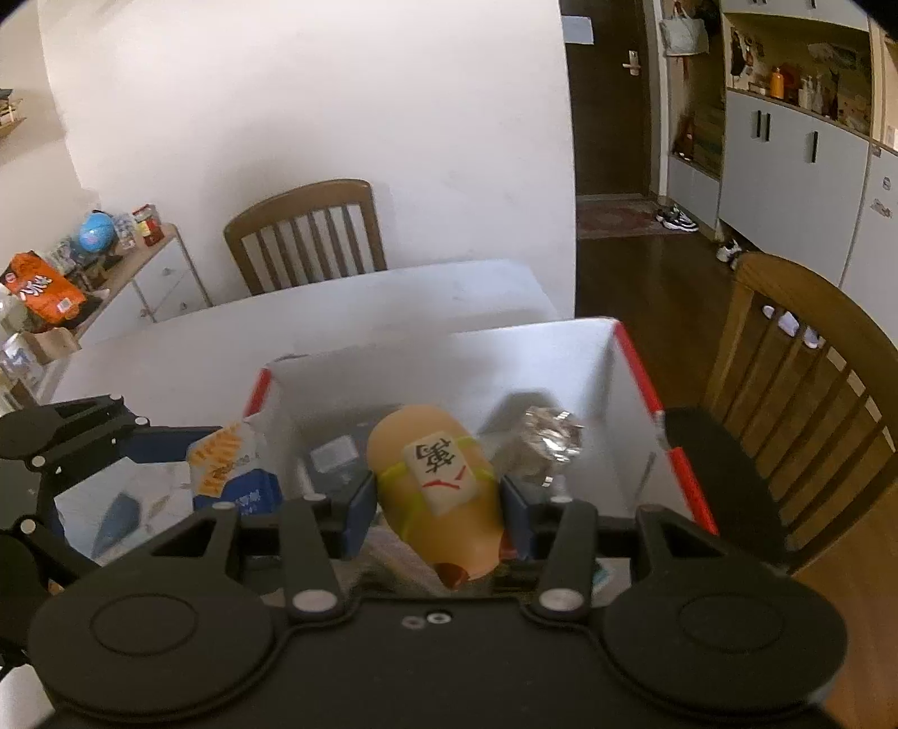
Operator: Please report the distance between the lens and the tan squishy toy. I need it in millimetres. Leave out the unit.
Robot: 131
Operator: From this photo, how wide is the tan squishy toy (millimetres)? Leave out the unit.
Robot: 41
